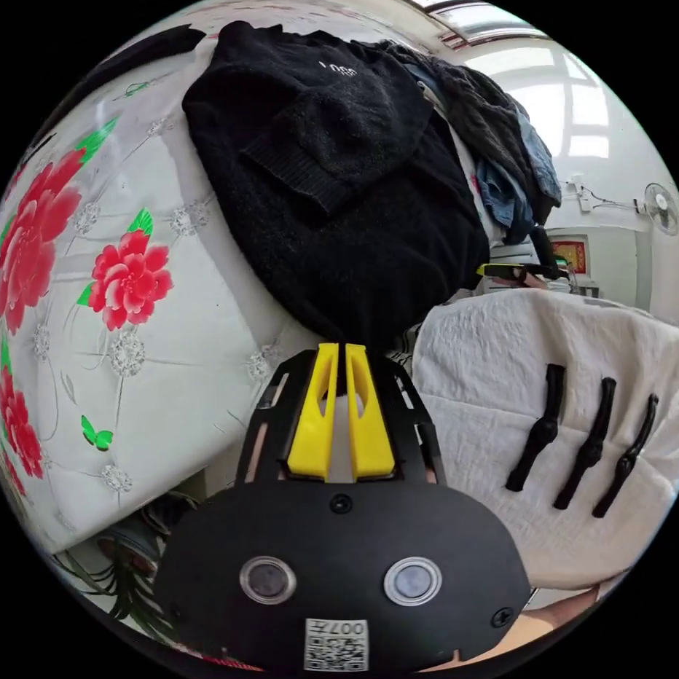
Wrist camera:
Operator: Estimate the camera's range to the white bedspread at (168, 339).
Robot: 129 millimeters
Operator: How far into the scene is the spot at pixel (201, 324), counting from the camera?
Robot: 143 millimeters
Operator: Range to the spot at pixel (280, 453)?
Robot: 62 millimeters
Operator: What distance separates the spot at pixel (239, 423) from the camera?
Robot: 163 millimeters
